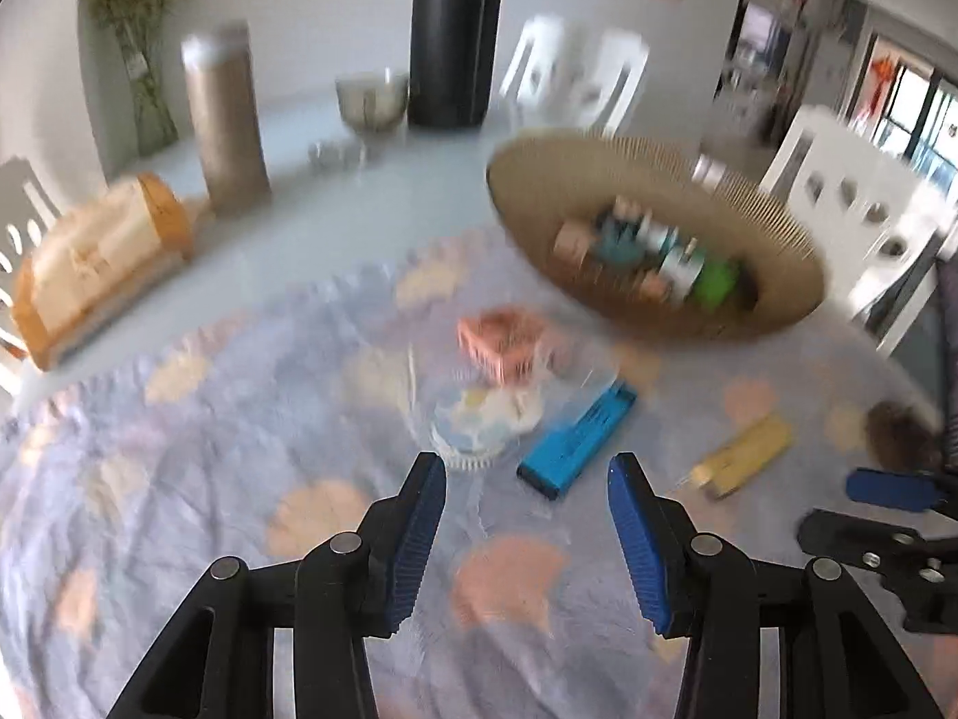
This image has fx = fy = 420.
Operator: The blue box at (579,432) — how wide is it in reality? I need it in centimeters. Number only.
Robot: 2.4
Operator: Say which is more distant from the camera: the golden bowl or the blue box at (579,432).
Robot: golden bowl
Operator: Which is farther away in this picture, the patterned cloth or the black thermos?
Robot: black thermos
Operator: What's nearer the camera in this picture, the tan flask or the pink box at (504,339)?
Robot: pink box
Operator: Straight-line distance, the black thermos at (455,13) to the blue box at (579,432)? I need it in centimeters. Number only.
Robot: 50.3
